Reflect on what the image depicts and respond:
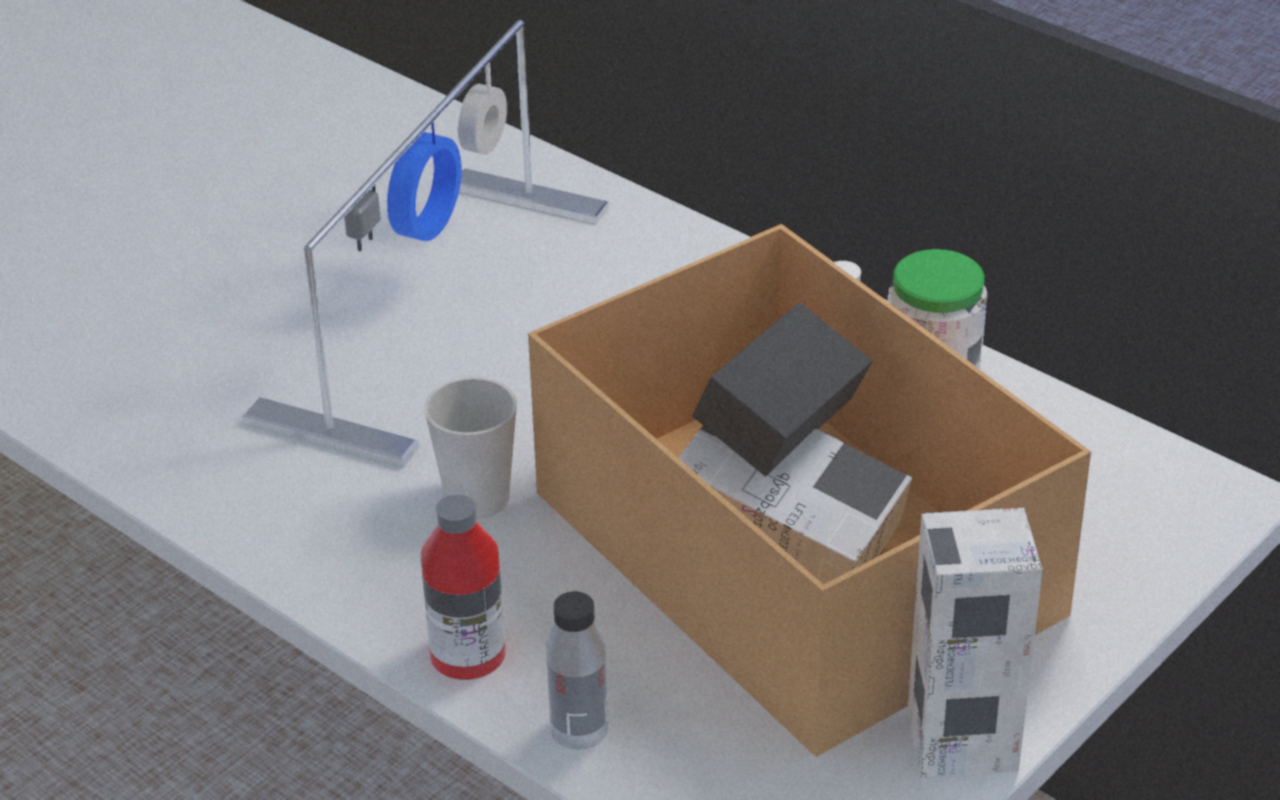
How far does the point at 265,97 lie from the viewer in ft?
8.518

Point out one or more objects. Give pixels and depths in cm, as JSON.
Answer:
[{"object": "charger", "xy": [363, 218], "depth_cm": 209.1}, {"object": "bottle", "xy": [576, 674], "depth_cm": 179.7}]

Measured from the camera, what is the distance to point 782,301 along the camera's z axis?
6.988 ft

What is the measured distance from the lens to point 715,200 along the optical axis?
2.771 meters

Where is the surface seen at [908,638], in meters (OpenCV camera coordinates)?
(0.201, 0.178, 1.828)

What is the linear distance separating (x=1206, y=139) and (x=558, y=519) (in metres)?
0.718

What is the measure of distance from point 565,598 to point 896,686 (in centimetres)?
26.7

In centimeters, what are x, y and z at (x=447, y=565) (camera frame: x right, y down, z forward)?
(-14.5, 12.5, 184.0)

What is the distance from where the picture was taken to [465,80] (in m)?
2.222

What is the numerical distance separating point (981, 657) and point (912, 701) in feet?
0.363

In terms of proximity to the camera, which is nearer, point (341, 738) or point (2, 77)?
point (2, 77)

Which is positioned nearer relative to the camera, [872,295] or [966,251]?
[872,295]

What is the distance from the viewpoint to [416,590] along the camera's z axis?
1.988 metres

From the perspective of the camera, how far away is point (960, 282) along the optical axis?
213.0 centimetres

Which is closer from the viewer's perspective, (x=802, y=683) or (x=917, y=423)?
(x=802, y=683)

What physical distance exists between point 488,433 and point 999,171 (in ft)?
2.373

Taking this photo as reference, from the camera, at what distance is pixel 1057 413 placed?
7.068 feet

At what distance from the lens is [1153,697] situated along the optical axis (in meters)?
2.686
